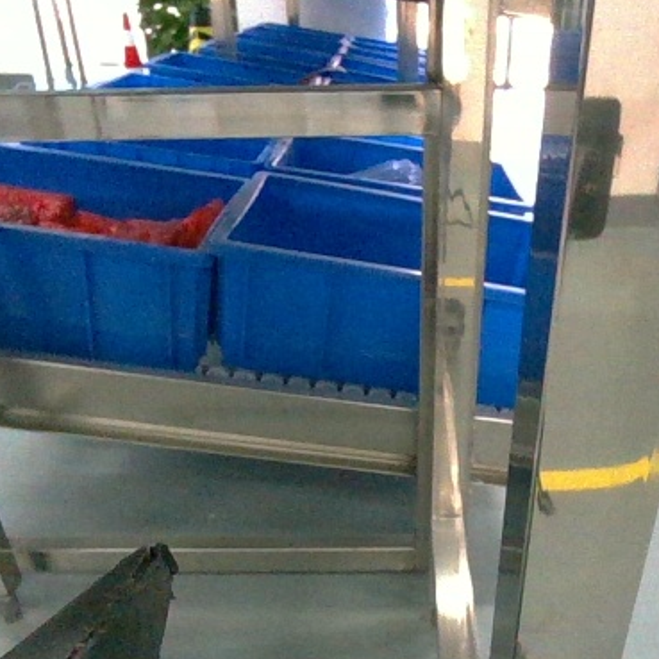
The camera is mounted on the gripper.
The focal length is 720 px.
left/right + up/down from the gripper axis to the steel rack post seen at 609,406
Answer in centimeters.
4.6 to the right and 2.3 down

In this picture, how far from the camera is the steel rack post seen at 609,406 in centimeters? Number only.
18.6

